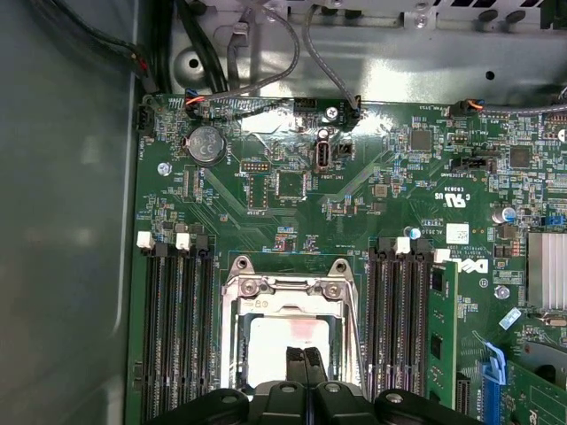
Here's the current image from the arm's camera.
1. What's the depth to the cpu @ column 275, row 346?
18.8 cm
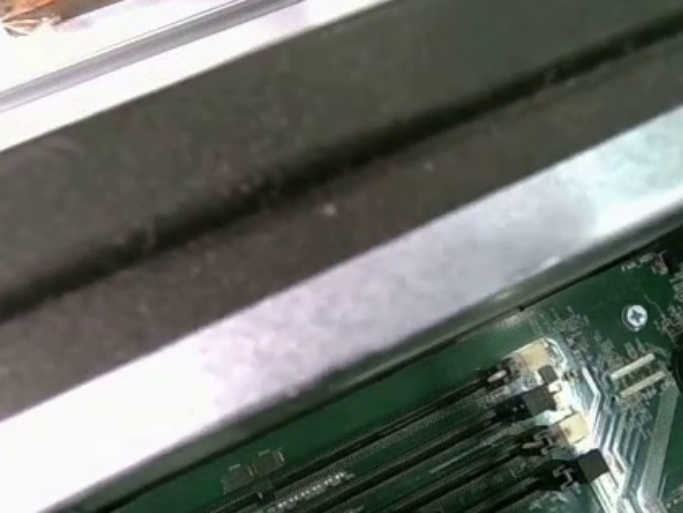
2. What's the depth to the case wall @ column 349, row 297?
3.5 cm
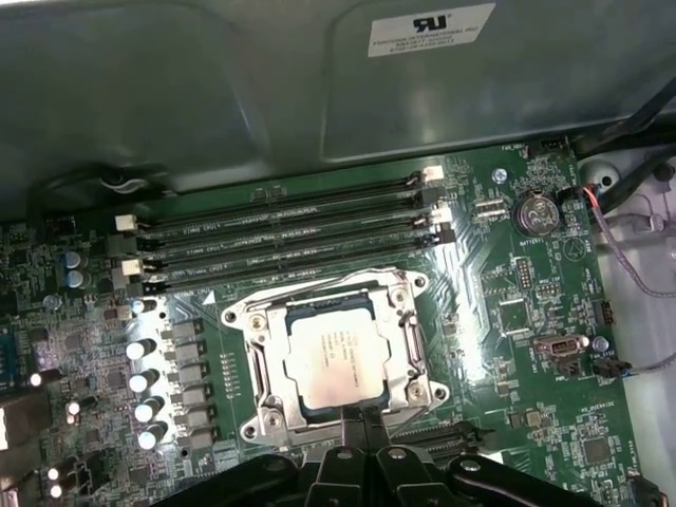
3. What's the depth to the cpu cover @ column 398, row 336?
20.1 cm
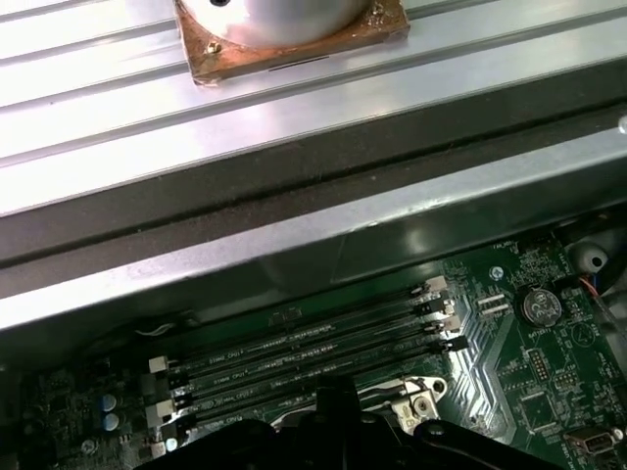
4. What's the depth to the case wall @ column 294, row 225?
6.2 cm
